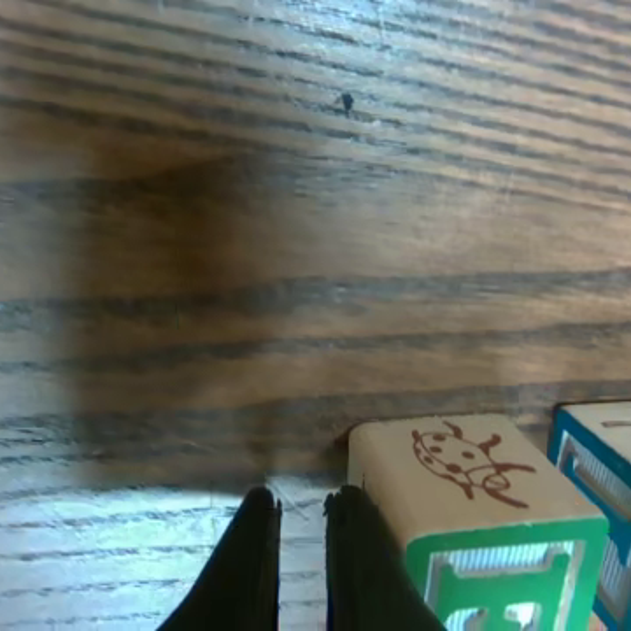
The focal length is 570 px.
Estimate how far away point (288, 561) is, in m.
0.109
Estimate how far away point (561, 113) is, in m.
0.089
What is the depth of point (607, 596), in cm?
9.1
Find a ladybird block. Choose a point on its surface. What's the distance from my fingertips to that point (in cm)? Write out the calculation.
Where the fingertips would meet: at (289, 518), depth ≈ 9.5 cm
Ladybird block: at (498, 531), depth ≈ 7.6 cm
Forward = object depth - fingertip depth = 7.6 - 9.5 = -1.9 cm
Right of the fingertips ≈ 2.8 cm
Down from the fingertips ≈ -0.5 cm
Straight-line distance = sqrt(forward^2 + right^2 + down^2) = sqrt((-1.9)^2 + 2.8^2 + (-0.5)^2) = 3.4 cm
